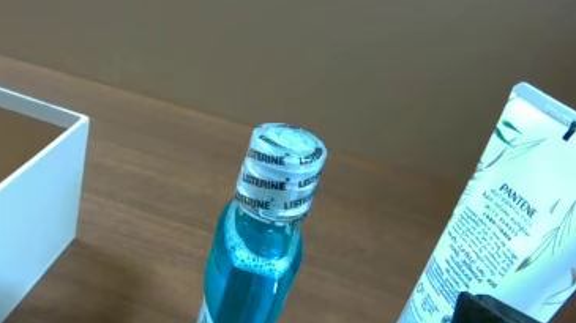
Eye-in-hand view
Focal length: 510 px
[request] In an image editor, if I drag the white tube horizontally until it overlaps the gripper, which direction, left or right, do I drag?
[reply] left
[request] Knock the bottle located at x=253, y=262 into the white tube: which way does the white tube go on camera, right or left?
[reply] right
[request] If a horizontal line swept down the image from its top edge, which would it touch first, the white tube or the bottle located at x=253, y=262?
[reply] the white tube
